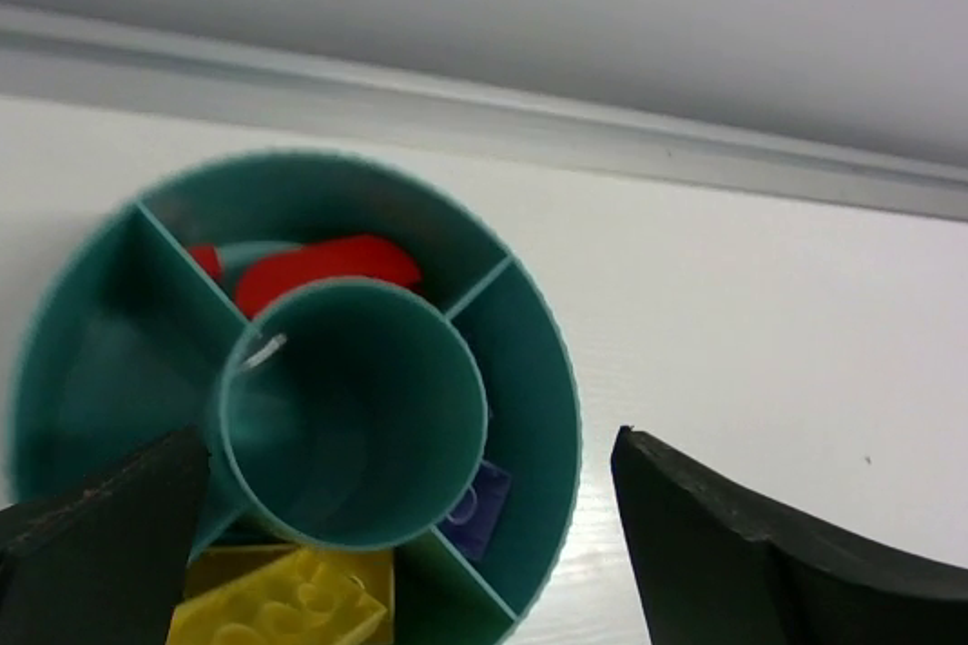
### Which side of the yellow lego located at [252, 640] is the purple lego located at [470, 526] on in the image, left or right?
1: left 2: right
2: right

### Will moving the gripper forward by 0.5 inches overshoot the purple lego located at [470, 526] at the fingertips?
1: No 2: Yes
1: No

